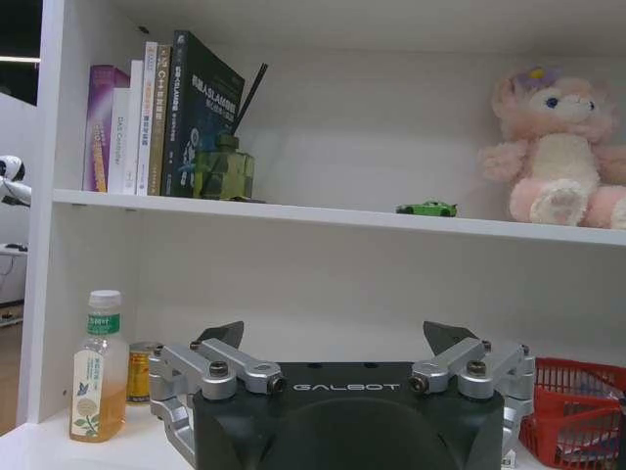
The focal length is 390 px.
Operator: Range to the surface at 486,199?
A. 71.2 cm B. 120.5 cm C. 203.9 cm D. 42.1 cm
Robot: A.
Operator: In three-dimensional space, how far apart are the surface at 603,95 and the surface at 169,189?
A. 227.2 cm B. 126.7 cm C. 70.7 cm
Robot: C.
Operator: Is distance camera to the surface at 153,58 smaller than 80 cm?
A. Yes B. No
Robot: A.
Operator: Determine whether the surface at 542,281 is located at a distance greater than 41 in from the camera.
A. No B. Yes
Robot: A.
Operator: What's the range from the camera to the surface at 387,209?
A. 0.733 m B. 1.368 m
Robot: A.
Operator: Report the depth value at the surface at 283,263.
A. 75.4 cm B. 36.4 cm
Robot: A.
